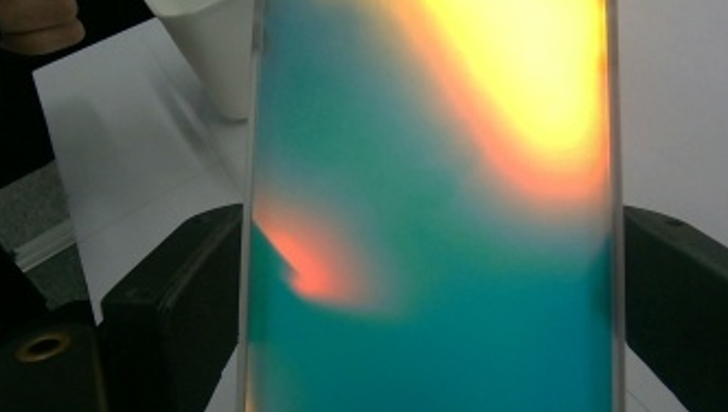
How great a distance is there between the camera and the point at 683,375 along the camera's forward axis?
7.4 cm

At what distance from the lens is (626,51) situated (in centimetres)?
32.4

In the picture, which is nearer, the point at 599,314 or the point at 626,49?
the point at 599,314

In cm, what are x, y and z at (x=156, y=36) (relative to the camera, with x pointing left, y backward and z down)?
(20.2, -47.2, -16.6)

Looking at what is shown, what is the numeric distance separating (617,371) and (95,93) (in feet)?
1.54

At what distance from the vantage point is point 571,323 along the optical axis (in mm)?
77

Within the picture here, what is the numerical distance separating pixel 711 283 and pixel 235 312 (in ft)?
0.24

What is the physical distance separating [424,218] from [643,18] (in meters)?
0.35

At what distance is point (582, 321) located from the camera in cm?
7.7

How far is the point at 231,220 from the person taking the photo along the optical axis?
0.08m

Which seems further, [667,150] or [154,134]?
[154,134]

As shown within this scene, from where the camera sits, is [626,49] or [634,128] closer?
[634,128]

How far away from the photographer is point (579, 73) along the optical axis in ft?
0.27

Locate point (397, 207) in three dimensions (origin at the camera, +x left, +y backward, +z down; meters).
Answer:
(-0.006, -0.080, 0.000)

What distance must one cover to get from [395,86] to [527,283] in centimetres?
4.1

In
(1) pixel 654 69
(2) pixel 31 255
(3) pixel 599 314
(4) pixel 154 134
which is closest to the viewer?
(3) pixel 599 314

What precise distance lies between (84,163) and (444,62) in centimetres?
36.8

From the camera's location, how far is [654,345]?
79 mm

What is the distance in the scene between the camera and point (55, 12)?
0.738 ft

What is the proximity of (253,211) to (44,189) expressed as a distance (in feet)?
6.69

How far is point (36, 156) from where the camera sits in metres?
1.55

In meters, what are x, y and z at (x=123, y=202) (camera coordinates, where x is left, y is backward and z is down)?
(0.166, -0.336, -0.002)

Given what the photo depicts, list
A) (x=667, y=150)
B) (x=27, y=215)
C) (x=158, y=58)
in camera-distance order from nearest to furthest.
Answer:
(x=667, y=150)
(x=158, y=58)
(x=27, y=215)
